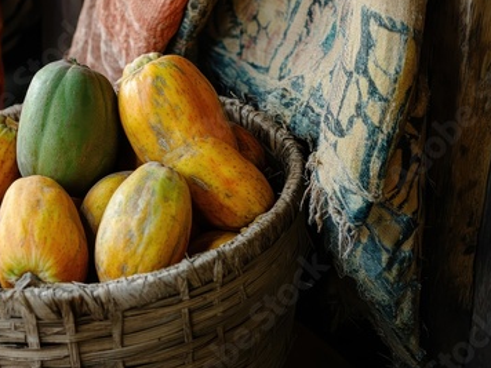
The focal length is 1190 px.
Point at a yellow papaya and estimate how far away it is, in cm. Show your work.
Location: (168, 105)
Edge pixels: (117, 82), (236, 141)
Size in pixels = sqrt((236 - 117)^2 + (141 - 82)^2) = 133 px
Real size ≈ 16.0 cm
Depth = focal length * real size / size in pixels = 1190 * 16.0 / 133 = 143.2 cm
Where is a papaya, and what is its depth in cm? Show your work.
Location: (69, 126)
Edge pixels: (69, 59), (69, 193)
Size in pixels = 193 - 59 = 134 px
Real size ≈ 16.2 cm
Depth = focal length * real size / size in pixels = 1190 * 16.2 / 134 = 143.9 cm
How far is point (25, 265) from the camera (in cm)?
131.7
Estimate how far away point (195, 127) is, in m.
1.42
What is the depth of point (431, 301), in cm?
148.9
